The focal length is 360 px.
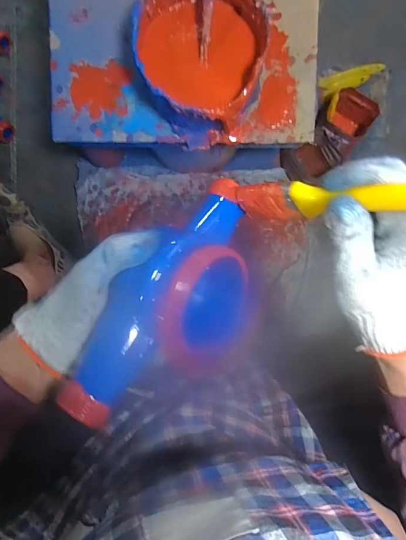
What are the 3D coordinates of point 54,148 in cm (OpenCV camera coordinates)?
(-32.4, -26.3, 77.8)

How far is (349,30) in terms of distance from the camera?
2.588 feet

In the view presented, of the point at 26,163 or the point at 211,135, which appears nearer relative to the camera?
the point at 211,135

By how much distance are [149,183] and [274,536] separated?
2.116 feet

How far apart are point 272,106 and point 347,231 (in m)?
0.338

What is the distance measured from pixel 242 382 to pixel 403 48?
77.2 centimetres

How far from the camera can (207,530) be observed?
0.194 metres

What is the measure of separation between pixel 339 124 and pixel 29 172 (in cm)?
65.7

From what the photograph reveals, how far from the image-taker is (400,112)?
75.3 centimetres

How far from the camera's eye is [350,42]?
79.0cm

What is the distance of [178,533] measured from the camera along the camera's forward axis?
193mm

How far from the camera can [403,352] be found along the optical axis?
0.262 meters

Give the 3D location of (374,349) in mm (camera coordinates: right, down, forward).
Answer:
(132, 61, 273)

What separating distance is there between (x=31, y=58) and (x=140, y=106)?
0.446 m

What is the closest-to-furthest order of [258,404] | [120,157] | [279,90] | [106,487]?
1. [106,487]
2. [258,404]
3. [279,90]
4. [120,157]

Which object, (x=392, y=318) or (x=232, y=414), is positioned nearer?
(x=392, y=318)

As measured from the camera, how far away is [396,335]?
0.262 m

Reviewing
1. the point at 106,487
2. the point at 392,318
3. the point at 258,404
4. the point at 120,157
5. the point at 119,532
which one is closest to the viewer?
the point at 119,532

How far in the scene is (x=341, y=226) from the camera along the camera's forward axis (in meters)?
0.239

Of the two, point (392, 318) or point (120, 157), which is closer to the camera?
point (392, 318)

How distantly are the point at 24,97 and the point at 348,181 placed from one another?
2.571 ft

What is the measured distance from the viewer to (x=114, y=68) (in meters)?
0.512

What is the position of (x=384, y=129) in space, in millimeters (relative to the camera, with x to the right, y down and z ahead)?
(380, -293, 751)
